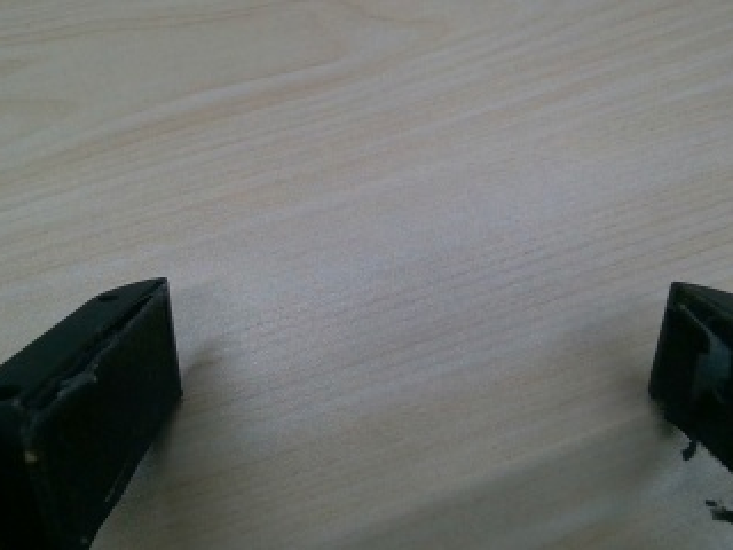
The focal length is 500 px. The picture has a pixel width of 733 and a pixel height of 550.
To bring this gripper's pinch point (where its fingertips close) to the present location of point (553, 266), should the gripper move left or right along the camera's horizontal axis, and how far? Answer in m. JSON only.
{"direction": "right", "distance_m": 0.032}

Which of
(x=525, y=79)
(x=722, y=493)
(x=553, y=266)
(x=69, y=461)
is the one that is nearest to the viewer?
(x=69, y=461)

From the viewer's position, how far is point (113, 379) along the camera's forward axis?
69 mm

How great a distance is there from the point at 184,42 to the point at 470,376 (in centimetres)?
12.2

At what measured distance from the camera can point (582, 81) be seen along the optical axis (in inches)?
5.33

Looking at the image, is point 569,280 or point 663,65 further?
point 663,65

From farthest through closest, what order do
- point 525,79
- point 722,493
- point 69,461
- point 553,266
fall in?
point 525,79, point 553,266, point 722,493, point 69,461

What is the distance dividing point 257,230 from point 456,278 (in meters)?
0.05

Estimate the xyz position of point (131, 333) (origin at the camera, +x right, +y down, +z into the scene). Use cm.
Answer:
(-3.5, 0.9, 7.3)

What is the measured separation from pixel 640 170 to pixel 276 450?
107mm

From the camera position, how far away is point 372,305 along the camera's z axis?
107 mm

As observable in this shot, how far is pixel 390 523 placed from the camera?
89 millimetres

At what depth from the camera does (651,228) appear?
0.11 m

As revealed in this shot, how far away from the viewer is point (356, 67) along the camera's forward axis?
13.8cm

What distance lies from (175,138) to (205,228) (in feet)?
0.10

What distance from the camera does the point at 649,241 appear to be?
113 millimetres

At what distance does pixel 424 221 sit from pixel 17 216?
9.7cm

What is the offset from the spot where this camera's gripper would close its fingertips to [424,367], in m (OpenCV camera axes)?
(0.002, 0.011, -0.012)

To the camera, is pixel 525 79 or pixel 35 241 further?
pixel 525 79

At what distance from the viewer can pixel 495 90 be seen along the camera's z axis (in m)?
0.13

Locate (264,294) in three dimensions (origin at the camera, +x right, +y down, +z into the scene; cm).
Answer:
(-2.2, 0.4, 10.9)

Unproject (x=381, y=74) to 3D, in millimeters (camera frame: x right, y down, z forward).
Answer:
(4, -55, 137)

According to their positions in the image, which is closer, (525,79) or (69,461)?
(69,461)

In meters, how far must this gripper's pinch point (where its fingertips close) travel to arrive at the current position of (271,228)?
0.04

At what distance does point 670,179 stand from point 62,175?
0.15 meters

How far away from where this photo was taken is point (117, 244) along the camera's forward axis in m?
0.12

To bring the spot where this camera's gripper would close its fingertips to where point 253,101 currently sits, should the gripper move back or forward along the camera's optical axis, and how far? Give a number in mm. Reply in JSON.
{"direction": "forward", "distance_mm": 19}
